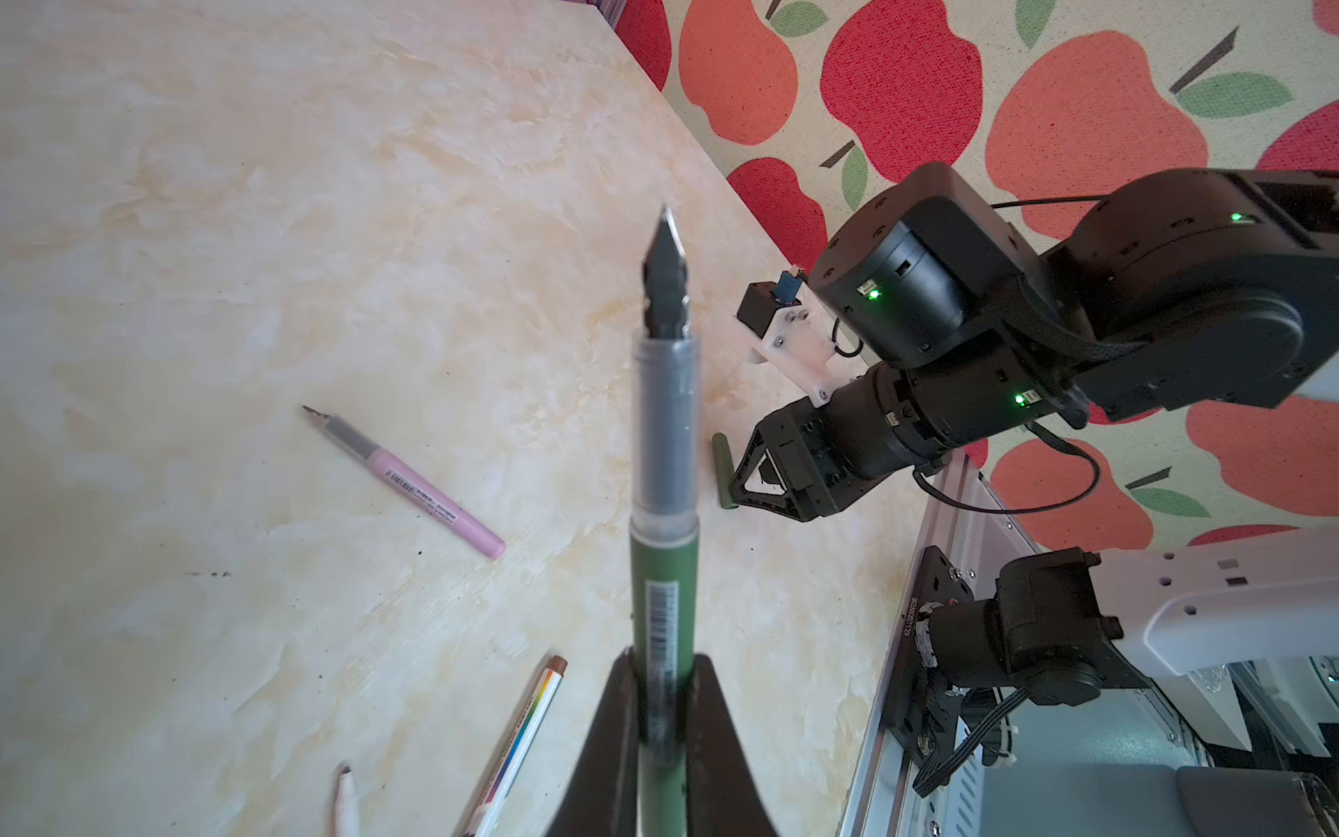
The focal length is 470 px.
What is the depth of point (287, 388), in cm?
24.4
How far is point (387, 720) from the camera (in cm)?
21.1
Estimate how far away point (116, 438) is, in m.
0.201
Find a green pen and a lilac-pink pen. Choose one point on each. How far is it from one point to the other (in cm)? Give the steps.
Green pen: at (653, 658), depth ≈ 7.9 cm
Lilac-pink pen: at (383, 463), depth ≈ 24.5 cm
Difference in the image plane ≈ 14.4 cm
Depth difference = 24.5 − 7.9 = 16.6 cm
Total distance = √(difference in the image plane² + depth difference²) = √(14.4² + 16.6²) = 22.0 cm
